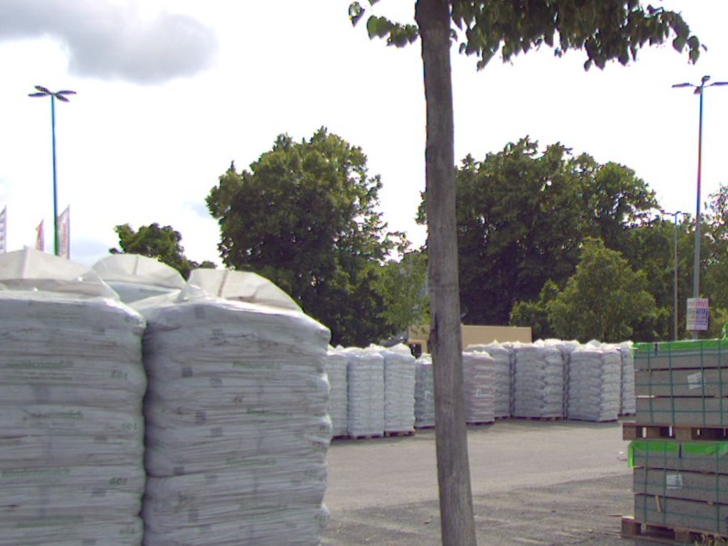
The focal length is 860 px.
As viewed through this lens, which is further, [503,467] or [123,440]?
[503,467]

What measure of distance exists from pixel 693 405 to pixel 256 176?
212 ft

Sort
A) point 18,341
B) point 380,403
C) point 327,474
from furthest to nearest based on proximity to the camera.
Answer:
point 380,403
point 327,474
point 18,341

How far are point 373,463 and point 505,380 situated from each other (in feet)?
35.4

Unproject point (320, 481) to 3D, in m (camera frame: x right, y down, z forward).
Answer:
(-0.58, 2.75, 11.67)

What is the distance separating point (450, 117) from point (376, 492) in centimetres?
803

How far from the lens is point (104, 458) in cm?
331

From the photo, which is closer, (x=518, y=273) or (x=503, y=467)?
(x=503, y=467)

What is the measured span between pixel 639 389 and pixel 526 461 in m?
6.92

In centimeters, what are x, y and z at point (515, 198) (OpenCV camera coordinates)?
(1329, -629, 7492)

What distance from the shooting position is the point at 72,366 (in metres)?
3.31

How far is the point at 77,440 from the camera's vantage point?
10.8ft

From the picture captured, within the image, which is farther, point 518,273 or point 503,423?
point 518,273

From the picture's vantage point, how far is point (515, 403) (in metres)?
23.9

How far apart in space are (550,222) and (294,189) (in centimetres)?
2250

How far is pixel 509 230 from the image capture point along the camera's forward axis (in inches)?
2977

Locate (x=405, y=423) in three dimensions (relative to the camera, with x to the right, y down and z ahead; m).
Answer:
(0.94, 3.19, 18.69)

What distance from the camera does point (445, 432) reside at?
19423 millimetres

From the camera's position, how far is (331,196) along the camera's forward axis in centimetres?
6838

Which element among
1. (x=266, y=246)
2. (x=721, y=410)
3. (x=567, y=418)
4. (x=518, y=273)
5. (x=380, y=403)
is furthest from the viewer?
(x=518, y=273)

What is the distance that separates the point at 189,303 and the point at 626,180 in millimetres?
75968

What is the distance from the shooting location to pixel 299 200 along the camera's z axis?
7020 centimetres

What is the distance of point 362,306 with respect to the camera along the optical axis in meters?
66.7
